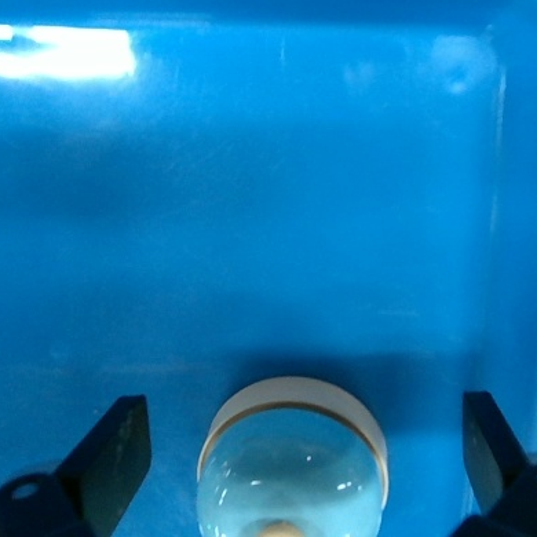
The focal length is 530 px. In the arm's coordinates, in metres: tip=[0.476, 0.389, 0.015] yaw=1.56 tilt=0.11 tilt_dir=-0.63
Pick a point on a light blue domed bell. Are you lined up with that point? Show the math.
Light blue domed bell: pixel (295, 461)
Going straight down, the gripper lands at: (308, 390)
Error right in the picture ≈ -0.002 m
Error up in the picture ≈ -0.012 m
Picture right, in the arm's axes = (cos(yaw), sin(yaw)) = (cos(1.56), sin(1.56)) = (0.011, 1.000)
Picture up, in the arm's axes = (-sin(yaw), cos(yaw)) = (-1.000, 0.011)
Move = error right * picture right + error up * picture up = -0.002 * (0.011, 1.000) + (-0.012) * (-1.000, 0.011) = (0.012, -0.002) m
Goal = tip + move = (0.476, 0.389) + (0.012, -0.002) = (0.488, 0.387) m
Length of the move = sqrt(0.012^2 + (-0.002)^2) = 0.012 m
Lined up (within 0.02 m)? 0.012 < 0.02, so yes
